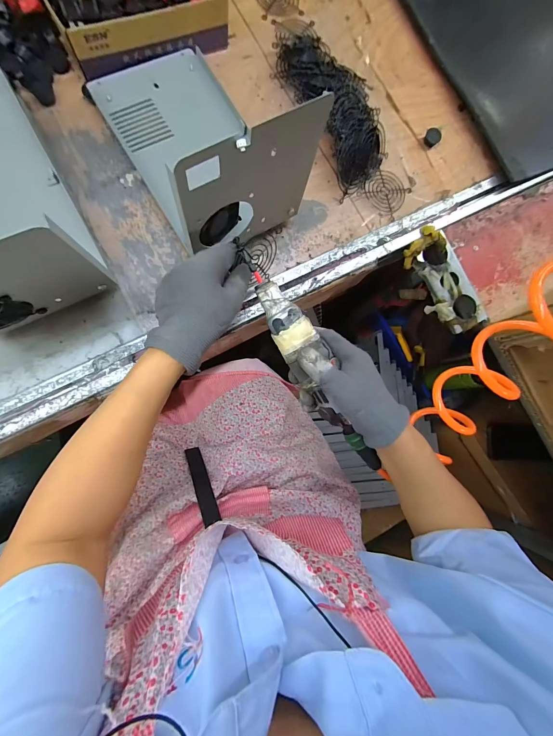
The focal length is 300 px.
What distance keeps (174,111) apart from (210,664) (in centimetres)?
56.3

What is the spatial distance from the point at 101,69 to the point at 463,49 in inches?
20.91

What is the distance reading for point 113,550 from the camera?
408 millimetres

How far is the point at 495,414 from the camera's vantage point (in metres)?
0.628

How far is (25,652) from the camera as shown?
0.172 metres

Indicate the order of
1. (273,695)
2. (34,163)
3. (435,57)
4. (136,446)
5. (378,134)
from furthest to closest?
(435,57) > (378,134) > (34,163) > (136,446) > (273,695)

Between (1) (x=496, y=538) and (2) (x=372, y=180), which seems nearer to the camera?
(1) (x=496, y=538)

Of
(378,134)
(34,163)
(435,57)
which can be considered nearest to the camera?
(34,163)

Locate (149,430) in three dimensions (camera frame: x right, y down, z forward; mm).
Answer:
(-119, 59, 284)

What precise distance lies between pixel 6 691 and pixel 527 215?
29.67 inches

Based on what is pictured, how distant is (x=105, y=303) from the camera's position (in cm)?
37.5

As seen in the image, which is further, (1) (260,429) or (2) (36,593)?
(1) (260,429)

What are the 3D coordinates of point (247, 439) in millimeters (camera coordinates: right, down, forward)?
(-43, 108, 458)

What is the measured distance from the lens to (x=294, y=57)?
16.53 inches

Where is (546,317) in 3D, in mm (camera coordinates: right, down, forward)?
(192, -36, 215)

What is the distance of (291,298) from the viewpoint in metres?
0.406

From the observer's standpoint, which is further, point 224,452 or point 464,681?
point 224,452

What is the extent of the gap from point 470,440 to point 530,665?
0.608 metres

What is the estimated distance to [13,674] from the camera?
0.165 m

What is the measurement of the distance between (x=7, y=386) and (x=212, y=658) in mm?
353

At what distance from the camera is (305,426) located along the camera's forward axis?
544 millimetres

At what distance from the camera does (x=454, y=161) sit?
465mm
